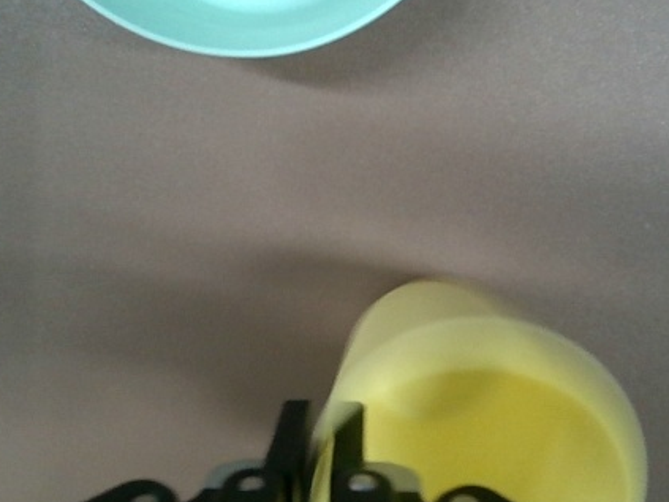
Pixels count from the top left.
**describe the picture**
A black gripper is at the rim of a yellow cup over a plain grey-brown surface, with the edge of a mint-green dish at the top.

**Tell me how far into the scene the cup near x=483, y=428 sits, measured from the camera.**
The cup near x=483, y=428 is at a depth of 203 mm.

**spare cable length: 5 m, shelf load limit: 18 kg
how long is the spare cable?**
The spare cable is 5 m long.

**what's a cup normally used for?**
Holding drinks

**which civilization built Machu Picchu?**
The Inca

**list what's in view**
A yellow cup, part of a mint-green dish, black gripper fingers and a grey-brown surface.

